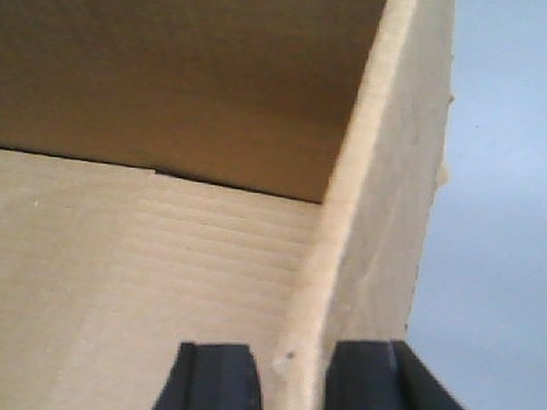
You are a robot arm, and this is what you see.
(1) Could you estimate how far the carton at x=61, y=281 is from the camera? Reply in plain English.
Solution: The depth of the carton at x=61, y=281 is 34.1 cm.
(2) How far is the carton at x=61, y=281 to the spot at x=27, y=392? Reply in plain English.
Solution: The 3D distance between the carton at x=61, y=281 and the spot at x=27, y=392 comes to 5.7 cm.
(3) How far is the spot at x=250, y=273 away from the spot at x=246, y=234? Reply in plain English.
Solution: Taking depth into account, the spot at x=250, y=273 and the spot at x=246, y=234 are 2.2 cm apart.
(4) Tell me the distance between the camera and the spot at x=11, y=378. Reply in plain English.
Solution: Seen from the camera, the spot at x=11, y=378 lies at a depth of 31.7 cm.
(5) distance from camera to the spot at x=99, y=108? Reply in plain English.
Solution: Measured from the camera, the spot at x=99, y=108 is 32.6 cm away.
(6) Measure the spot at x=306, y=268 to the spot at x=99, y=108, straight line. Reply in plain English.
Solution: The direct distance between the spot at x=306, y=268 and the spot at x=99, y=108 works out to 25.1 cm.
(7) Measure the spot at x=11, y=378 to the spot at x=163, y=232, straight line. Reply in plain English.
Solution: distance from the spot at x=11, y=378 to the spot at x=163, y=232 is roughly 10.0 cm
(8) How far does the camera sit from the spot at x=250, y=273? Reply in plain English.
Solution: From the look of it, the spot at x=250, y=273 is 32.4 cm from the camera.
